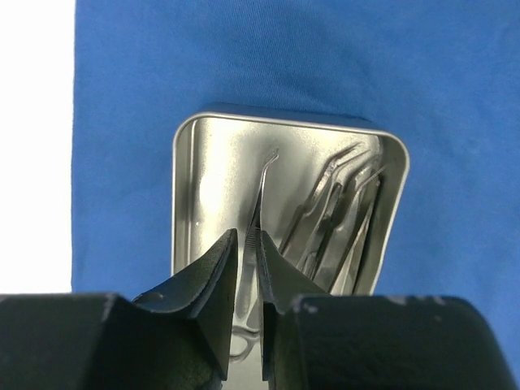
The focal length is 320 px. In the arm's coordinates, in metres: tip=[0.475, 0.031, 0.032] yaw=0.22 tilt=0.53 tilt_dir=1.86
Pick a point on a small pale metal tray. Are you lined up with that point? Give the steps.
Small pale metal tray: pixel (223, 144)
Where the gripper would land: (249, 227)
Offset right in the image ≈ -0.011 m
Offset up in the image ≈ 0.040 m
Image right, in the arm's axes = (cos(yaw), sin(yaw)) = (cos(0.22), sin(0.22)) = (0.976, 0.218)
Image up, in the arm's axes = (-sin(yaw), cos(yaw)) = (-0.218, 0.976)
Move = offset right * image right + offset up * image up = -0.011 * (0.976, 0.218) + 0.040 * (-0.218, 0.976) = (-0.019, 0.037) m
Goal = tip + move = (0.475, 0.031) + (-0.019, 0.037) = (0.456, 0.068) m
Distance to move = sqrt((-0.019)^2 + 0.037^2) = 0.042 m
Lined up (within 0.02 m)? 0.042 >= 0.02, so no
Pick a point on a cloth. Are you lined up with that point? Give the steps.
Cloth: pixel (426, 69)
Where the gripper would land: (249, 227)
Offset right in the image ≈ 0.074 m
Offset up in the image ≈ 0.073 m
Image right, in the arm's axes = (cos(yaw), sin(yaw)) = (cos(0.22), sin(0.22)) = (0.976, 0.218)
Image up, in the arm's axes = (-sin(yaw), cos(yaw)) = (-0.218, 0.976)
Move = offset right * image right + offset up * image up = 0.074 * (0.976, 0.218) + 0.073 * (-0.218, 0.976) = (0.056, 0.087) m
Goal = tip + move = (0.475, 0.031) + (0.056, 0.087) = (0.531, 0.118) m
Distance to move = sqrt(0.056^2 + 0.087^2) = 0.103 m
Lined up (within 0.02 m)? 0.103 >= 0.02, so no
